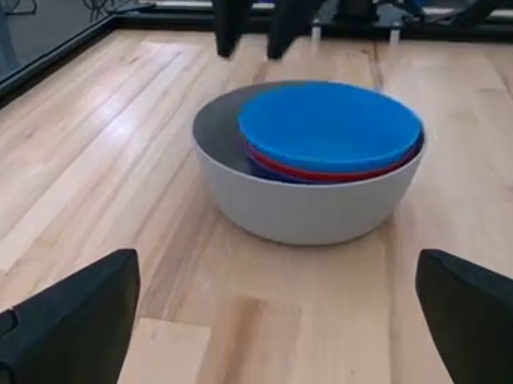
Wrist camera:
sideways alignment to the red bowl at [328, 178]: 4 centimetres right
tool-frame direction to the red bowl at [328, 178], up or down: down
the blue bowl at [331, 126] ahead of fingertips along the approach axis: 25 centimetres
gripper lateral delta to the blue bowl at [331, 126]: 6 centimetres right
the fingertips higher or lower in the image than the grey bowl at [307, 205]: lower
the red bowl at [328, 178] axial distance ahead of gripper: 16 centimetres
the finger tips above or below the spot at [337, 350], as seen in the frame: above
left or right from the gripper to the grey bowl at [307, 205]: right
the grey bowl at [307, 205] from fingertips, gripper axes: 3 centimetres right, 5 centimetres down, 16 centimetres forward
